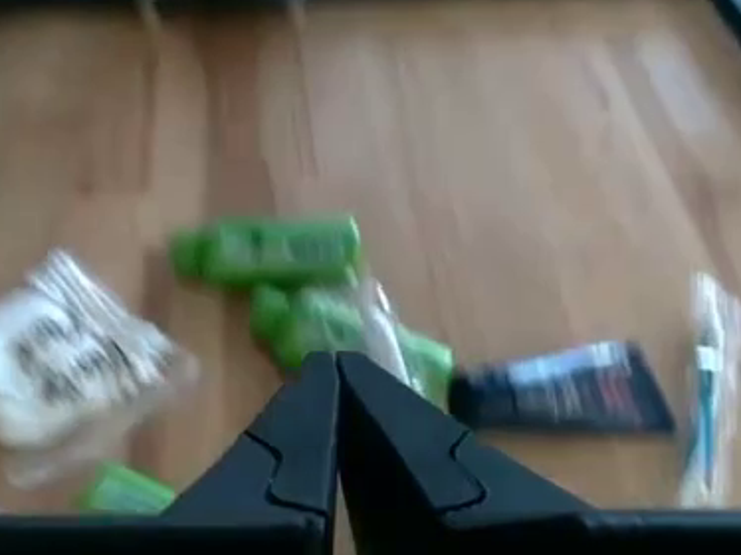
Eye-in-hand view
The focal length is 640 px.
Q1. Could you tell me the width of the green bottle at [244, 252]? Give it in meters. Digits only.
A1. 0.03

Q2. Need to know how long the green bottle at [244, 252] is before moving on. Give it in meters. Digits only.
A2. 0.10

